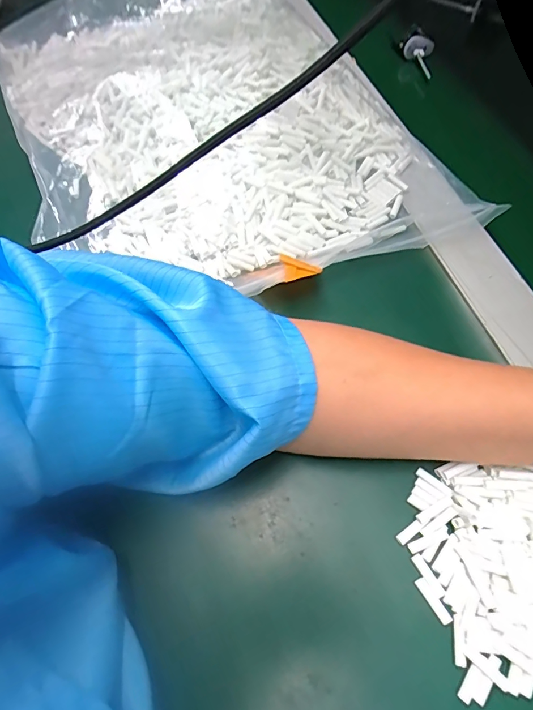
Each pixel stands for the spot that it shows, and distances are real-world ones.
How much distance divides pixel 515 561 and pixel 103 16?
63.3 centimetres

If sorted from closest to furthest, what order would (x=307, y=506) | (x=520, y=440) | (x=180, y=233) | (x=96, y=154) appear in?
(x=520, y=440)
(x=307, y=506)
(x=180, y=233)
(x=96, y=154)

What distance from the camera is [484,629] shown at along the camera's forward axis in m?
0.208

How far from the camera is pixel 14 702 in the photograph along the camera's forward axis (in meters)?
0.131

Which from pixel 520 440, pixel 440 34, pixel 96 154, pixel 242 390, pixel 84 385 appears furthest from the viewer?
pixel 440 34

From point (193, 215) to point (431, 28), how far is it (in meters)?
0.406

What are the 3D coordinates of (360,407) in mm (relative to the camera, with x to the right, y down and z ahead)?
(48, 27, 212)

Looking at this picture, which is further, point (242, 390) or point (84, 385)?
point (242, 390)

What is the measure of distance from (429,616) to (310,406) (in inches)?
5.01

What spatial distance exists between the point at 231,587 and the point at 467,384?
16.8cm

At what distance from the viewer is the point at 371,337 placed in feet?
0.753

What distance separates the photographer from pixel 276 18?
44.3 cm

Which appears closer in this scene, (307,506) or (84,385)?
(84,385)

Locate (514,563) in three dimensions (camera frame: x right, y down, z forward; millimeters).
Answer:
(130, 110, 215)

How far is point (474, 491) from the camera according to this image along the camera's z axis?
0.780 feet

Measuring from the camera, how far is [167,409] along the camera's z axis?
0.184m

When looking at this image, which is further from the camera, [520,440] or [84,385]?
[520,440]

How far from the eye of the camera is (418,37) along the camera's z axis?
0.468 metres

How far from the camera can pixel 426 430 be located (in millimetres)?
212

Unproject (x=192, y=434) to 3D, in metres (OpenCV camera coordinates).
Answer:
(-0.037, 0.040, 0.204)

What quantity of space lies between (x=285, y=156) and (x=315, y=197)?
53 mm

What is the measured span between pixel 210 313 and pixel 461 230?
0.245 metres

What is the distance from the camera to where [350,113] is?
396 mm
